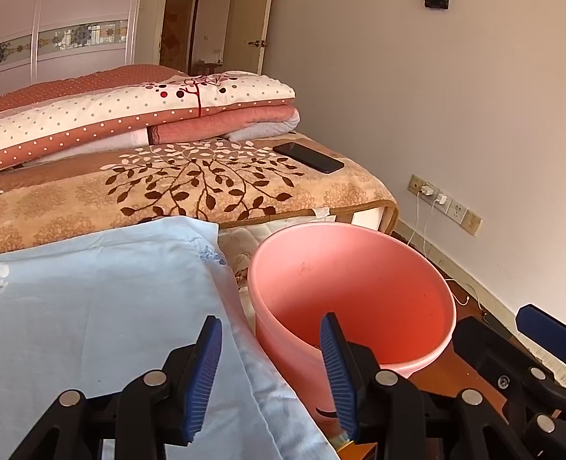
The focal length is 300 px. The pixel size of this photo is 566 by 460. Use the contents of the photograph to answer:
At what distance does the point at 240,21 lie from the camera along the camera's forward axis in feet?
8.202

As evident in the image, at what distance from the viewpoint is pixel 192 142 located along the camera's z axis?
2.104 ft

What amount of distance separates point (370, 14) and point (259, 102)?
1.299 metres

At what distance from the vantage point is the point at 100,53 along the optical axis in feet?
5.750

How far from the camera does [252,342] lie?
0.242 meters

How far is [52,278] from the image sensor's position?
25.6 cm

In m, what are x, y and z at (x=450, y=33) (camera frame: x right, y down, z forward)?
(0.775, -0.913, 0.981)

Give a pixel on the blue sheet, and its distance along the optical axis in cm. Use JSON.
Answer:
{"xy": [77, 314], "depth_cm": 23.2}

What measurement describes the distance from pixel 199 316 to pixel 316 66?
2019mm

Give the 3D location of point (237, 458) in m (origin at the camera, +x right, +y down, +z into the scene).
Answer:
(-0.029, 0.153, 0.154)

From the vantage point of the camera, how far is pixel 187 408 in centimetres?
6.6

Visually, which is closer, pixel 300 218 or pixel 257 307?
pixel 257 307

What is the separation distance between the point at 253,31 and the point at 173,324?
282.2 centimetres

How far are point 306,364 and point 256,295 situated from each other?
7.3cm

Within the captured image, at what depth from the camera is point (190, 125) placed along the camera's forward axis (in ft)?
1.995

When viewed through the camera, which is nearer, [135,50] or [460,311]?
[460,311]

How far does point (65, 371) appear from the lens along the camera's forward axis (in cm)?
18.0

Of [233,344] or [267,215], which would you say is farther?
[267,215]
